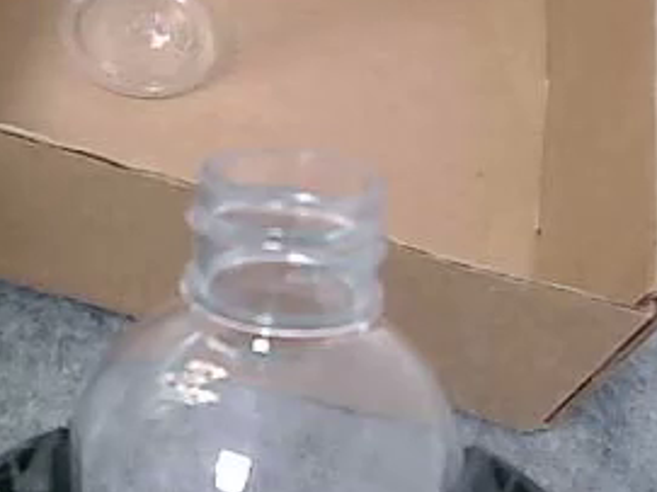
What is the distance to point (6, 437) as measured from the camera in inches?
8.20

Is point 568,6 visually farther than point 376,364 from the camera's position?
Yes

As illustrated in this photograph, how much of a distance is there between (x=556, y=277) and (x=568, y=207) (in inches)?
0.73

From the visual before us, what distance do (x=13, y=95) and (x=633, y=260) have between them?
14.2cm

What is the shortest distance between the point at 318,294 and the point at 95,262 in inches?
3.73

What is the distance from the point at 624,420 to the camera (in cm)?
25.0

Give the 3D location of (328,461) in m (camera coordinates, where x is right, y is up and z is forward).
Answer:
(0.000, -0.024, 0.120)

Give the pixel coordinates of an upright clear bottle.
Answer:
[260,422]

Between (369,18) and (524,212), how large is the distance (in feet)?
0.228

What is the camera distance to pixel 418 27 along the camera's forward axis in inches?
11.90

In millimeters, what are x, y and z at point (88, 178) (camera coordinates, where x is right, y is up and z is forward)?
(-41, 12, 187)

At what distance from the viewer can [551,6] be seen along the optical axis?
0.316 meters

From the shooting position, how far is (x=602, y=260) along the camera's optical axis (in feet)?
0.745

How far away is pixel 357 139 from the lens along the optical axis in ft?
0.899

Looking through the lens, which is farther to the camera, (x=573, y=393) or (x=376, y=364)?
(x=573, y=393)

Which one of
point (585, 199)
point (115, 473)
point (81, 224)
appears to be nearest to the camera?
point (115, 473)

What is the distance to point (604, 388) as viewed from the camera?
25.3cm

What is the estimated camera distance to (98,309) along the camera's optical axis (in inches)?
9.01
